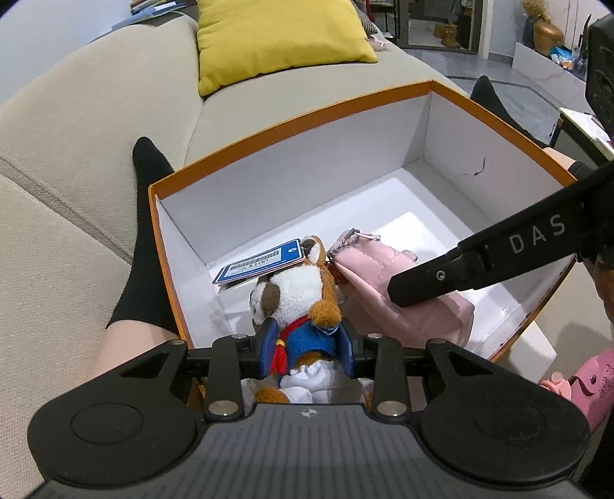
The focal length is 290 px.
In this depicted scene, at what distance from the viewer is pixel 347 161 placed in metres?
0.252

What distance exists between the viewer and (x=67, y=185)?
0.703ft

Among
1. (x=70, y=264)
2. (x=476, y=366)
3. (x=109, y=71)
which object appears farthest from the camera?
(x=109, y=71)

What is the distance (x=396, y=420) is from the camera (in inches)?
2.25

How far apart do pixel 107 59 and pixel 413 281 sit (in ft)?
1.735

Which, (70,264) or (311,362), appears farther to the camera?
(70,264)

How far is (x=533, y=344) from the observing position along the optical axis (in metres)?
0.186

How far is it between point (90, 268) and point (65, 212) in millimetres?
63

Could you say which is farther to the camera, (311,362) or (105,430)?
(311,362)

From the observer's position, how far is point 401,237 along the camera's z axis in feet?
0.855

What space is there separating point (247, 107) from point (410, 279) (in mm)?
477

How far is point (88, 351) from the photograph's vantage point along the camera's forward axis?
185 mm

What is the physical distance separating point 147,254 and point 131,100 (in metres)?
0.283

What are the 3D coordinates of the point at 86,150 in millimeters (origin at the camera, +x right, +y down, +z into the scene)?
(-257, -127, 244)

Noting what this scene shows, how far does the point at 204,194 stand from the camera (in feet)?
0.675

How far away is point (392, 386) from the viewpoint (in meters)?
0.070

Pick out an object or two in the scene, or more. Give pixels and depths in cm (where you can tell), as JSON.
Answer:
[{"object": "sofa", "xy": [69, 127]}, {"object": "orange-rimmed box", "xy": [294, 123], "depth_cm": 19.5}, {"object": "plush dog", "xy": [299, 307], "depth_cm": 13.1}]

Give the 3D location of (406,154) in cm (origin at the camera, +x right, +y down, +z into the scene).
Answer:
(10.5, -11.2, 28.2)
